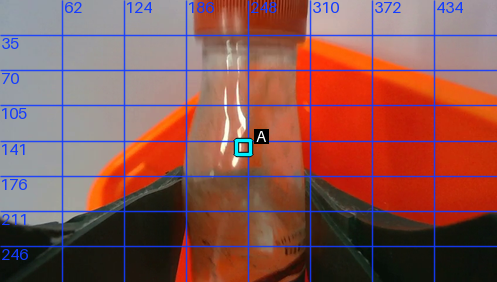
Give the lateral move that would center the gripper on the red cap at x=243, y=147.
2 mm to the right
